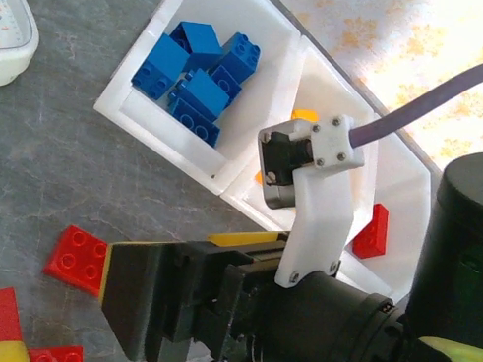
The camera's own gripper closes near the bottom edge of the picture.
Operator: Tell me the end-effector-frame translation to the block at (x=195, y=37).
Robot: Left 0.021 m, up 0.066 m, forward 0.313 m.
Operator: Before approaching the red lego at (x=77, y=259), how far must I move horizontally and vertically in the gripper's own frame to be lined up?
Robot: Left 0.089 m, down 0.060 m.
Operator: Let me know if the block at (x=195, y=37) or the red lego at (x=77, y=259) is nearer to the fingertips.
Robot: The red lego.
